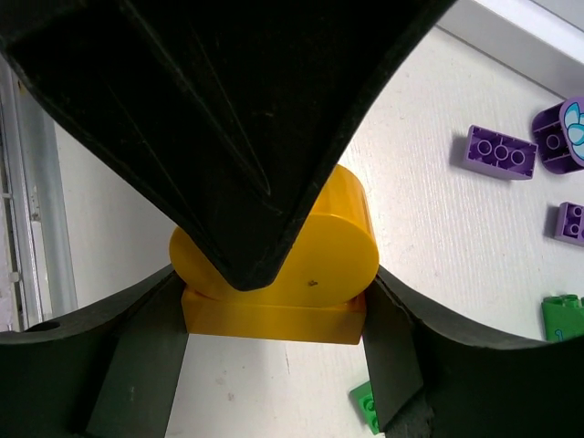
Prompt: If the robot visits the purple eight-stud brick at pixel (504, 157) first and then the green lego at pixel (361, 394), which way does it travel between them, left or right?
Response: left

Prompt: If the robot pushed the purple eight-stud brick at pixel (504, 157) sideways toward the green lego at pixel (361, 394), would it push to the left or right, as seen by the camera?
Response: left

